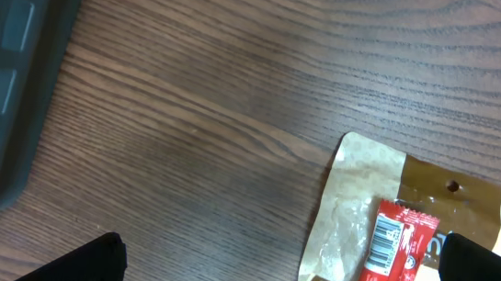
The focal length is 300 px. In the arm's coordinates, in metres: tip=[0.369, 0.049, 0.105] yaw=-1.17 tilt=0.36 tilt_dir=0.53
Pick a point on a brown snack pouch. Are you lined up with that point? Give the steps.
Brown snack pouch: at (478, 209)
Going straight down, the gripper lands at: (285, 178)
Error right in the picture ≈ 0.125 m
Error up in the picture ≈ -0.015 m
Picture right, in the arm's axes = (cos(yaw), sin(yaw)) = (cos(-1.17), sin(-1.17)) = (0.390, -0.921)
Picture up, in the arm's axes = (-sin(yaw), cos(yaw)) = (0.921, 0.390)
Move = error right * picture right + error up * picture up = 0.125 * (0.390, -0.921) + (-0.015) * (0.921, 0.390) = (0.035, -0.121) m
New position = tip + move = (0.369, 0.049) + (0.035, -0.121) = (0.404, -0.072) m
Length of the move = sqrt(0.035^2 + (-0.121)^2) = 0.126 m
Lined up (within 0.02 m)? 0.126 >= 0.02, so no
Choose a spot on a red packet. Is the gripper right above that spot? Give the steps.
Red packet: at (404, 228)
Going straight down, the gripper lands at: (285, 178)
Error right in the picture ≈ 0.071 m
Error up in the picture ≈ -0.020 m
Picture right, in the arm's axes = (cos(yaw), sin(yaw)) = (cos(-1.17), sin(-1.17)) = (0.390, -0.921)
Picture up, in the arm's axes = (-sin(yaw), cos(yaw)) = (0.921, 0.390)
Move = error right * picture right + error up * picture up = 0.071 * (0.390, -0.921) + (-0.020) * (0.921, 0.390) = (0.009, -0.073) m
New position = tip + move = (0.369, 0.049) + (0.009, -0.073) = (0.378, -0.024) m
Length of the move = sqrt(0.009^2 + (-0.073)^2) = 0.074 m
Lined up (within 0.02 m)? 0.074 >= 0.02, so no
